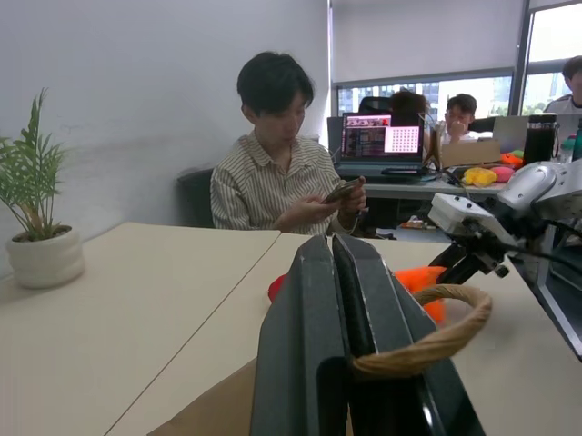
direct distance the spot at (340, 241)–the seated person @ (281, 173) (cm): 97.2
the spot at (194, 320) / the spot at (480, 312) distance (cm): 47.4
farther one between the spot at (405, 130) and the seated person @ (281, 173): spot at (405, 130)
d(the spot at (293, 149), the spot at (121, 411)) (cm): 85.8
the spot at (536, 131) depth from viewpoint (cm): 113.9
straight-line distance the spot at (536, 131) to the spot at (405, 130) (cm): 44.5
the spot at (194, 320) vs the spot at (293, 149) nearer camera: spot at (194, 320)
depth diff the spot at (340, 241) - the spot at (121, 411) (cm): -25.7
